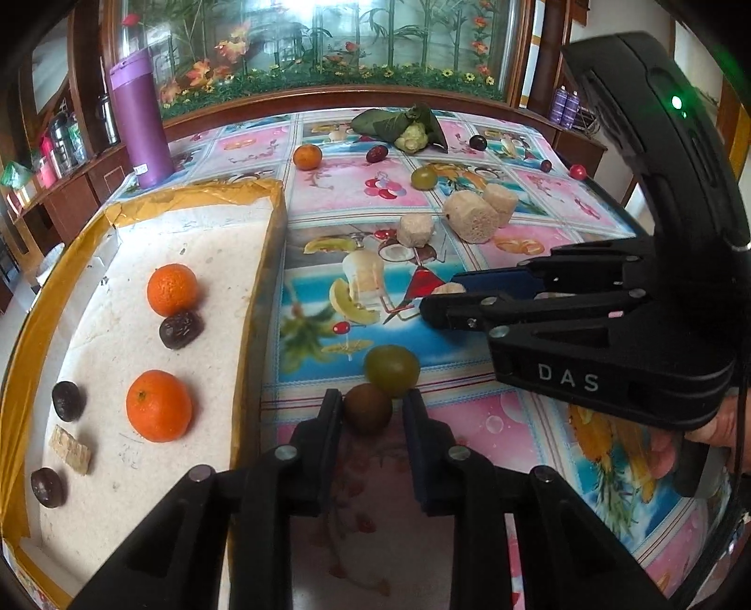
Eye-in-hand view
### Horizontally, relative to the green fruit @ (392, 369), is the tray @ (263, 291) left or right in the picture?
Left.

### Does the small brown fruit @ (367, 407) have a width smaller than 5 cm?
Yes.

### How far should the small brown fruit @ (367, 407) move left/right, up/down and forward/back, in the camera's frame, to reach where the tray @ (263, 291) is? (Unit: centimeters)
5.2 cm to the left, 4.9 cm up and 2.5 cm forward.

